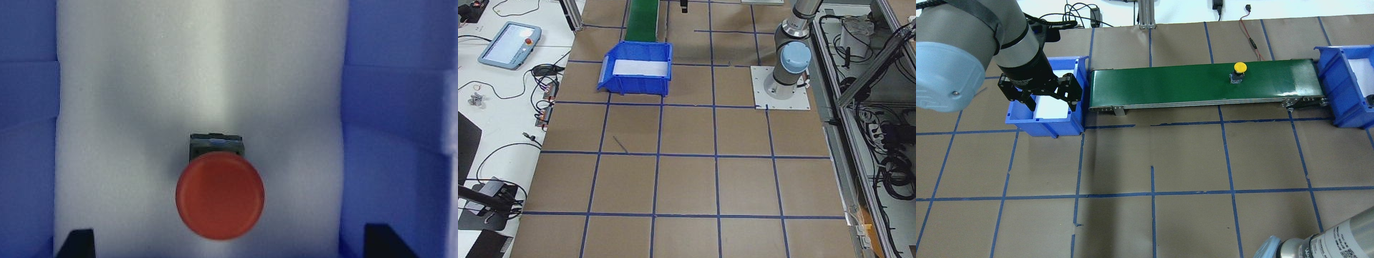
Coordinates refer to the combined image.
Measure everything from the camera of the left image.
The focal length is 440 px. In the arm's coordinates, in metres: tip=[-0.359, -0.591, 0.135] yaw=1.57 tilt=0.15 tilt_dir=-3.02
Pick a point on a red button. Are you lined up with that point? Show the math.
Red button: at (221, 197)
Going straight down, the gripper lands at: (223, 215)
Offset right in the image ≈ -0.001 m
Offset up in the image ≈ 0.007 m
Image right, in the arm's axes = (cos(yaw), sin(yaw)) = (cos(1.57), sin(1.57)) = (0.001, 1.000)
Image up, in the arm's axes = (-sin(yaw), cos(yaw)) = (-1.000, 0.001)
Move = offset right · image right + offset up · image up = -0.001 · (0.001, 1.000) + 0.007 · (-1.000, 0.001) = (-0.007, -0.001) m
Target = tip + move = (-0.359, -0.591) + (-0.007, -0.001) = (-0.366, -0.592) m
Length of the move = √((-0.007)² + (-0.001)²) = 0.007 m
Lined up (within 0.02 m)? 0.007 < 0.02, so yes
